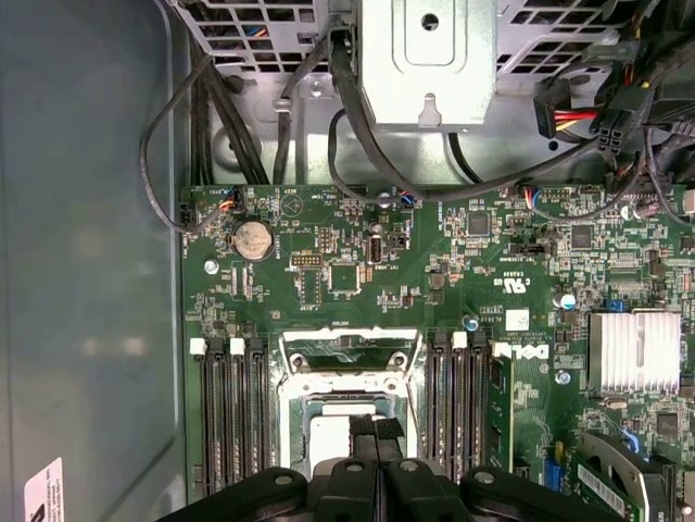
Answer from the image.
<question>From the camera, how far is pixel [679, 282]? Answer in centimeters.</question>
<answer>Roughly 23.9 cm.</answer>
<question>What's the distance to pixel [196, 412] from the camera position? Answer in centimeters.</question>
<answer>Roughly 23.6 cm.</answer>
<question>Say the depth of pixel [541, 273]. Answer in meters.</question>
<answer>Roughly 0.238 m.</answer>
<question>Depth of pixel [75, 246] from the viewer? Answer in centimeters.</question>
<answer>Roughly 14.3 cm.</answer>
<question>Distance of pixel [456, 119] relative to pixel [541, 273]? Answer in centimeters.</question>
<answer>Roughly 12.3 cm.</answer>
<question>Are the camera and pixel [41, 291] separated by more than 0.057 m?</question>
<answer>Yes.</answer>
